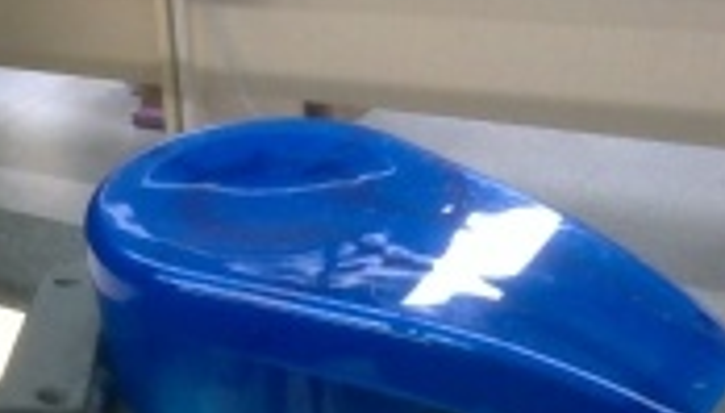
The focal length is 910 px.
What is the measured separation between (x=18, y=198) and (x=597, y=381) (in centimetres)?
202.7

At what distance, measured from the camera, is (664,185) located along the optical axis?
1.967 metres

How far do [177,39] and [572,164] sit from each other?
90.9 centimetres

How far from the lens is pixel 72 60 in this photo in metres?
1.709

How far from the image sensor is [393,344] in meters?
0.060

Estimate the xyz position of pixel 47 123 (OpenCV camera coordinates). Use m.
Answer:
(-0.828, -0.225, 2.305)

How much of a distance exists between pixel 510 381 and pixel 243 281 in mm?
19

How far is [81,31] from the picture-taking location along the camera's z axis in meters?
1.667

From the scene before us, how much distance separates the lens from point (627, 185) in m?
1.968

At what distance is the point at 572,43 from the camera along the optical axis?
1403 millimetres

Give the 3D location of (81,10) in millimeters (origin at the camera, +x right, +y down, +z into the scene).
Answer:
(-523, -368, 1648)

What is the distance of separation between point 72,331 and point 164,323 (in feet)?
0.080

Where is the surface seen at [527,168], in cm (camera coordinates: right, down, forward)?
(33.1, -7.6, 203.1)

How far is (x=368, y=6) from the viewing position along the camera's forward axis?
146.8 centimetres

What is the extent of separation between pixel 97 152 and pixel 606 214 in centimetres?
113.2

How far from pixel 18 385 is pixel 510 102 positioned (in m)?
1.434

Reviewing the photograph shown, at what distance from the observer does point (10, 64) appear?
5.784 feet

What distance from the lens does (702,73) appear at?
1373 mm
